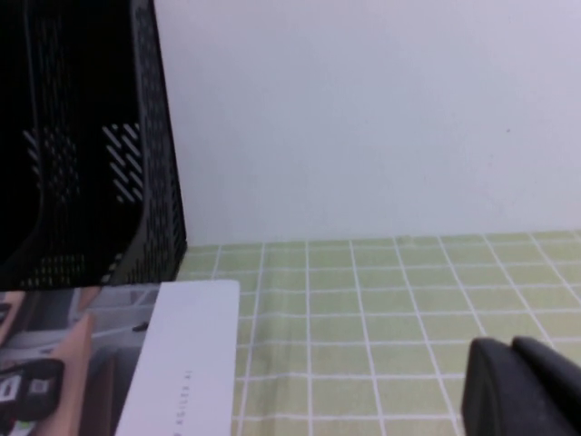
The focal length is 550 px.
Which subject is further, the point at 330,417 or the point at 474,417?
the point at 330,417

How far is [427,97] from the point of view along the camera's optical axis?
0.543m

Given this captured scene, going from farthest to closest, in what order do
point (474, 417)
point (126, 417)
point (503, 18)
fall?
1. point (503, 18)
2. point (126, 417)
3. point (474, 417)

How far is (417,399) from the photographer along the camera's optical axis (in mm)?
395

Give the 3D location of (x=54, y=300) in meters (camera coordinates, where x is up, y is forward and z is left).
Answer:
(-0.043, 0.315, 0.130)

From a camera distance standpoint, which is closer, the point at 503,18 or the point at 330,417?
the point at 330,417

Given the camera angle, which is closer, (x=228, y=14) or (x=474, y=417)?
(x=474, y=417)

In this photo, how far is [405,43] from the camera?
0.518 m

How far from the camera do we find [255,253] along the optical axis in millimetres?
582

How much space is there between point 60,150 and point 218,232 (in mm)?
178

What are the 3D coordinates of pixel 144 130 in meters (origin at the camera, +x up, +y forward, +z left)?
(0.079, 0.457, 0.115)

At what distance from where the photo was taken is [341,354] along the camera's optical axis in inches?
17.28

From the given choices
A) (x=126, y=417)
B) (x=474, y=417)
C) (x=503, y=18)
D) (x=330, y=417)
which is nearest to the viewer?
(x=474, y=417)

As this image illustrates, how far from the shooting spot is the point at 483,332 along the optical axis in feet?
1.509

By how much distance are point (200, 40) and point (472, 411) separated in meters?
0.463

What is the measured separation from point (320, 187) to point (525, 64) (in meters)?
0.231

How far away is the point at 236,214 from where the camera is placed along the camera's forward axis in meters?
0.593

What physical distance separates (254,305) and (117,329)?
0.220m

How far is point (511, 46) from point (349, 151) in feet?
0.587

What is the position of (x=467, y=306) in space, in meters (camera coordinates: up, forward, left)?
(-0.073, 0.493, -0.164)

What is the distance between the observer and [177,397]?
9.59 inches

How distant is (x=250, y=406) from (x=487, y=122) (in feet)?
1.204

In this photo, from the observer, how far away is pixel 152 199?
1.524 feet
